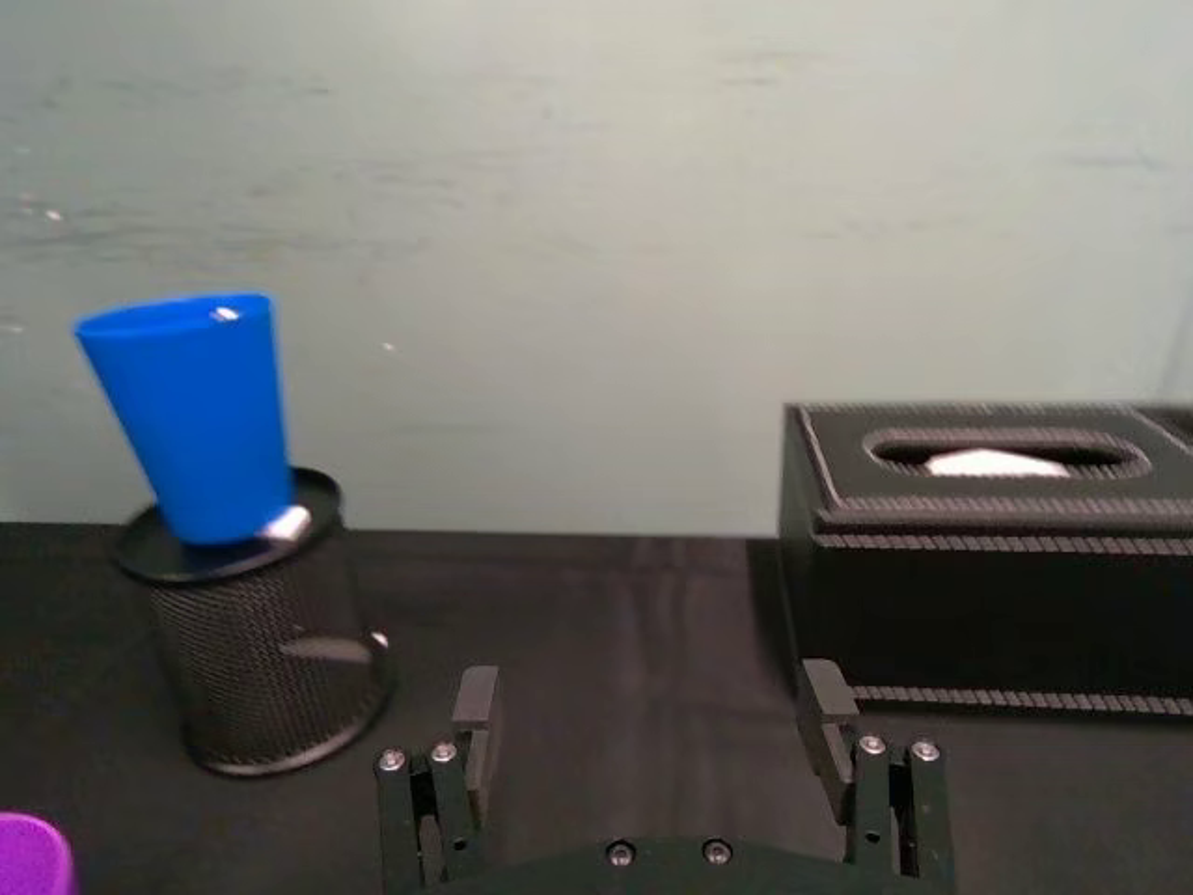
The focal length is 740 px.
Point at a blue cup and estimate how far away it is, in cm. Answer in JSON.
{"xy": [183, 368], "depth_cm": 23.3}
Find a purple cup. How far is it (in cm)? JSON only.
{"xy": [34, 853], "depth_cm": 18.9}
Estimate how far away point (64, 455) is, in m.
0.835
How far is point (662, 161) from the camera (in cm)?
64.8
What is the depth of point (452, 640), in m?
0.367
